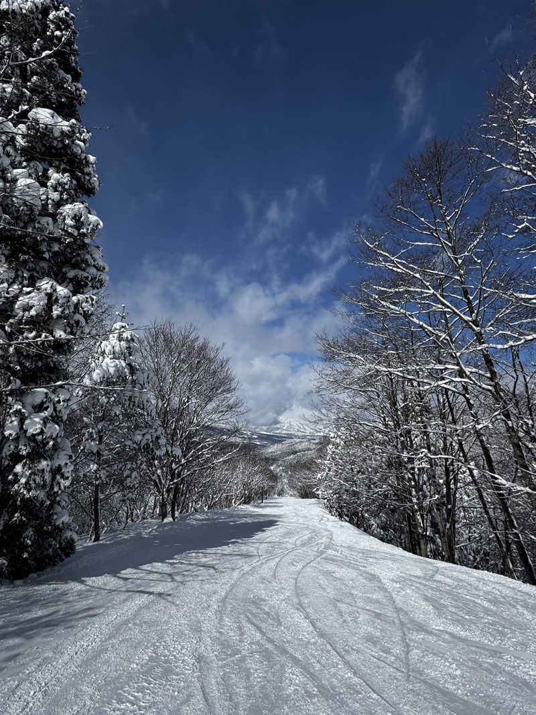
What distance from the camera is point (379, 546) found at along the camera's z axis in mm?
7031

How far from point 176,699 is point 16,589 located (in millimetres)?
4282

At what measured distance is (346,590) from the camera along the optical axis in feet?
12.6

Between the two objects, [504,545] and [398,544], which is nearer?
[504,545]

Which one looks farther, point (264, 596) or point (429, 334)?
point (429, 334)

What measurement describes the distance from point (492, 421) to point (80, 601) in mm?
7010

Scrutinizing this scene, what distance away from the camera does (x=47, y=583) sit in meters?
4.57

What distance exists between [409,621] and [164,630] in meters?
2.43

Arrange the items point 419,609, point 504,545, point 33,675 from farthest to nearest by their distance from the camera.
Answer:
point 504,545 → point 419,609 → point 33,675

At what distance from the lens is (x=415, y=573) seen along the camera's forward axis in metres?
4.51

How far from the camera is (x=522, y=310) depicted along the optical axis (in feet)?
17.7

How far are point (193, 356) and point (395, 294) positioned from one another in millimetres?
9834

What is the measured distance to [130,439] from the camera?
33.5 ft

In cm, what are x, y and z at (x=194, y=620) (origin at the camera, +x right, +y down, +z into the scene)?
(-75, 267, 296)

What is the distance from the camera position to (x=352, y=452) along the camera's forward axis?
11.8 metres

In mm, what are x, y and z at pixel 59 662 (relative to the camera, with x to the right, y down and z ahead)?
(-1653, 2422, 2316)

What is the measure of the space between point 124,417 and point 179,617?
828 cm

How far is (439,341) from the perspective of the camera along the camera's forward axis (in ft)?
19.5

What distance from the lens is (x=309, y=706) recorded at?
1.82m

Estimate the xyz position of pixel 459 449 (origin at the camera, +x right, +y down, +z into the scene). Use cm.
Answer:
(533, 257, 809)

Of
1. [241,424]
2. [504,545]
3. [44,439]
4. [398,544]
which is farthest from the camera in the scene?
[398,544]

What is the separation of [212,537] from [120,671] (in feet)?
19.2
